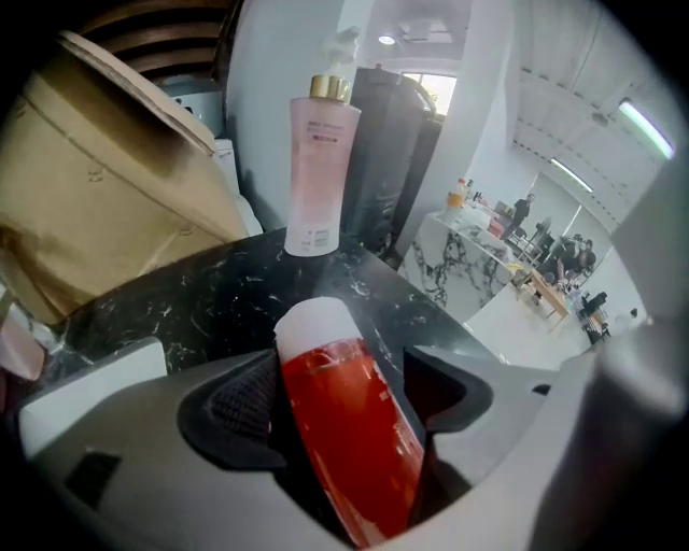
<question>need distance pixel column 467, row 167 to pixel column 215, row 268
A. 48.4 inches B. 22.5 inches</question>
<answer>A</answer>
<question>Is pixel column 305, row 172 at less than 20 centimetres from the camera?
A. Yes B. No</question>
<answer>A</answer>
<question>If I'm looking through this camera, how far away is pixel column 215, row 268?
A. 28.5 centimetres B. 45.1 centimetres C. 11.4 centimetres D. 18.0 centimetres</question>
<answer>D</answer>
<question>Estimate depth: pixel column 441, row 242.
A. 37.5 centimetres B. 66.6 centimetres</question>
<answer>B</answer>
